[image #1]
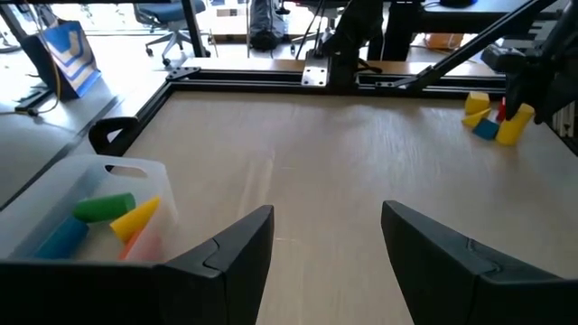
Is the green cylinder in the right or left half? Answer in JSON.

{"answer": "left"}

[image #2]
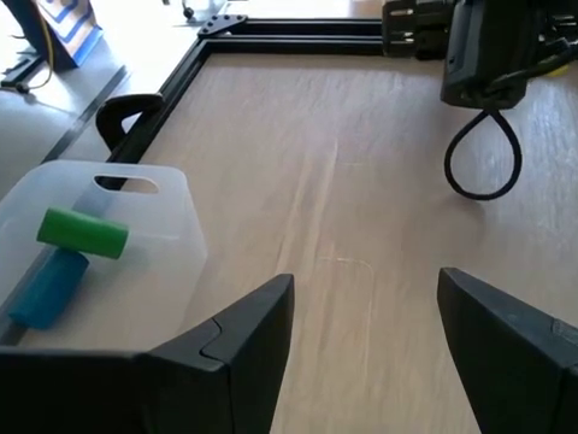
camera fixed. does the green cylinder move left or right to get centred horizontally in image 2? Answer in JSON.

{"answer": "right"}

